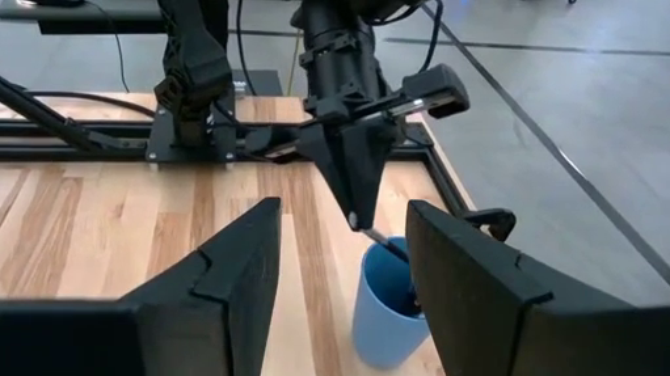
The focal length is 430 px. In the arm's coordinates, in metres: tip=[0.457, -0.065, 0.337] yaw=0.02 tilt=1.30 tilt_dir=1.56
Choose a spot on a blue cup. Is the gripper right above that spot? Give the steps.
Blue cup: at (390, 332)
Going straight down, the gripper lands: below the picture
Error right in the picture ≈ 0.092 m
Error up in the picture ≈ 0.123 m
Picture right, in the arm's axes = (cos(yaw), sin(yaw)) = (cos(0.02), sin(0.02)) = (1.000, 0.020)
Picture up, in the arm's axes = (-sin(yaw), cos(yaw)) = (-0.020, 1.000)
Move = error right × picture right + error up × picture up = 0.092 × (1.000, 0.020) + 0.123 × (-0.020, 1.000) = (0.090, 0.125) m
Target = tip + move = (0.457, -0.065) + (0.090, 0.125) = (0.547, 0.060) m
Distance to move = √(0.090² + 0.125²) = 0.154 m
Lined up (within 0.02 m)? 0.154 ≥ 0.02, so no
